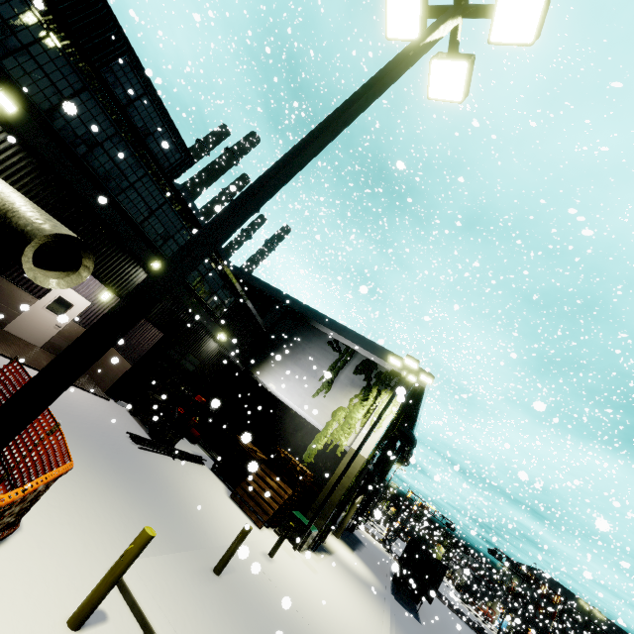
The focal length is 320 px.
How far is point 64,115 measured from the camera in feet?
29.2

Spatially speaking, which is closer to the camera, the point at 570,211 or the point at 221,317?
the point at 570,211

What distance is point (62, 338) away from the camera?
13250 mm

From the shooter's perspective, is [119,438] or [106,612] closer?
[106,612]

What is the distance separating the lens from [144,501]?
27.2ft

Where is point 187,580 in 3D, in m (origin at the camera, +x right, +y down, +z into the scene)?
(-2.64, 5.36, 6.46)

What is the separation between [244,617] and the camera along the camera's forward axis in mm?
6750

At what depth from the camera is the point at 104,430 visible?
1045cm

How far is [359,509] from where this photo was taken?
1203 inches

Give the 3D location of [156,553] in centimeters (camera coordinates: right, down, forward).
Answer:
(-344, 505, 677)

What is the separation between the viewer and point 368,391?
18625 mm

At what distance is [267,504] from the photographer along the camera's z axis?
14539mm

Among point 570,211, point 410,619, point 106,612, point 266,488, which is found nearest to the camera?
point 570,211

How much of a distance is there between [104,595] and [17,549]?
4.99ft

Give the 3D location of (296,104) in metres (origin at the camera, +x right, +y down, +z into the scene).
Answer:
(-0.42, -4.37, 6.52)

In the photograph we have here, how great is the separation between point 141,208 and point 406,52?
417 inches

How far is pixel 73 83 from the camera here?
345 inches

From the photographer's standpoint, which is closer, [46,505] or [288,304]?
[46,505]

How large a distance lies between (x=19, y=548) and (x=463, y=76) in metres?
10.1

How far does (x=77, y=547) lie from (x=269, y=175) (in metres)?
6.79

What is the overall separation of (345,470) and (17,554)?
1205 cm

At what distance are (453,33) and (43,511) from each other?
1055cm

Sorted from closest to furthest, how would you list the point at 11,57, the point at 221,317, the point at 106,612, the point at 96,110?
the point at 106,612, the point at 11,57, the point at 96,110, the point at 221,317
